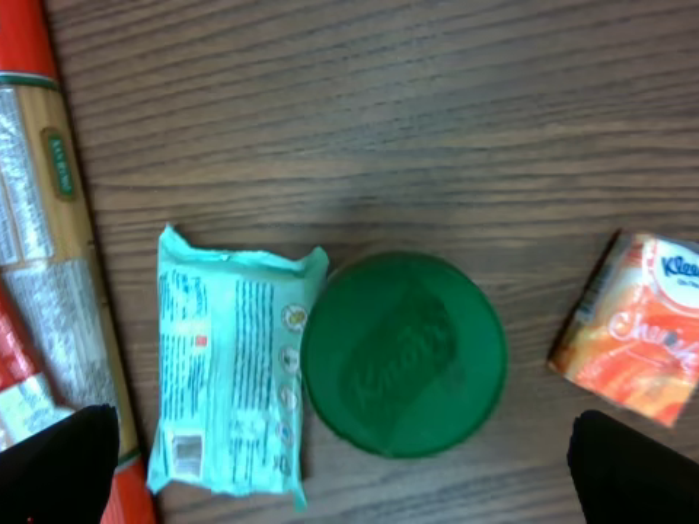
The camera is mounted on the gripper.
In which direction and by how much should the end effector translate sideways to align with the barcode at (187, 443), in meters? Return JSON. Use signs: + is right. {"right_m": -0.074}
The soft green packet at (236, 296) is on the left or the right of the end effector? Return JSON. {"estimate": "left"}
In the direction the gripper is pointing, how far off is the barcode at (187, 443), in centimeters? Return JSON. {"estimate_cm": 9.0}
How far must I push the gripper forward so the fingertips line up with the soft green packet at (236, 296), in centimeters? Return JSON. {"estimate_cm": 10.9}
